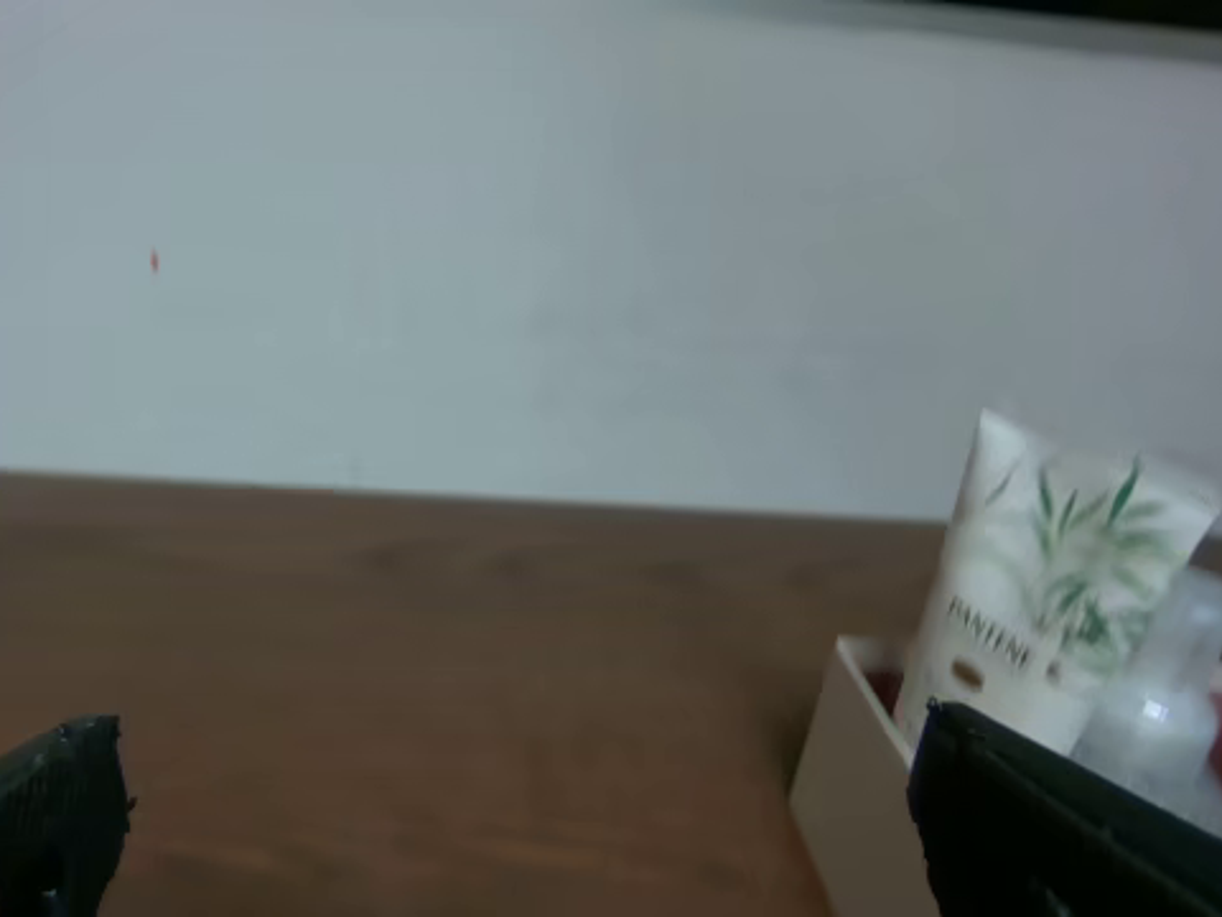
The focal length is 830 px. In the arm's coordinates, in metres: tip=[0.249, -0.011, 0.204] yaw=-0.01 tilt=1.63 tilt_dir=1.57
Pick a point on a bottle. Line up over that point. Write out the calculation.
Bottle: pixel (1144, 747)
Going straight down, the gripper lands: below the image
Offset right in the image ≈ 0.219 m
Offset up in the image ≈ 0.133 m
Image right, in the arm's axes = (cos(yaw), sin(yaw)) = (cos(-0.01), sin(-0.01)) = (1.000, -0.010)
Image up, in the arm's axes = (-sin(yaw), cos(yaw)) = (0.010, 1.000)
Move = offset right * image right + offset up * image up = 0.219 * (1.000, -0.010) + 0.133 * (0.010, 1.000) = (0.220, 0.131) m
Goal = tip + move = (0.249, -0.011) + (0.220, 0.131) = (0.469, 0.120) m
Distance to move = sqrt(0.220^2 + 0.131^2) = 0.256 m
Already lined up (within 0.02 m)? 0.256 >= 0.02, so no
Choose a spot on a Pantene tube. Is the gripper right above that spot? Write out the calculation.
Pantene tube: pixel (1075, 531)
Going straight down, the gripper lands: below the image
Offset right in the image ≈ 0.177 m
Offset up in the image ≈ 0.145 m
Image right, in the arm's axes = (cos(yaw), sin(yaw)) = (cos(-0.01), sin(-0.01)) = (1.000, -0.010)
Image up, in the arm's axes = (-sin(yaw), cos(yaw)) = (0.010, 1.000)
Move = offset right * image right + offset up * image up = 0.177 * (1.000, -0.010) + 0.145 * (0.010, 1.000) = (0.178, 0.143) m
Goal = tip + move = (0.249, -0.011) + (0.178, 0.143) = (0.427, 0.132) m
Distance to move = sqrt(0.178^2 + 0.143^2) = 0.228 m
Lined up (within 0.02 m)? 0.228 >= 0.02, so no
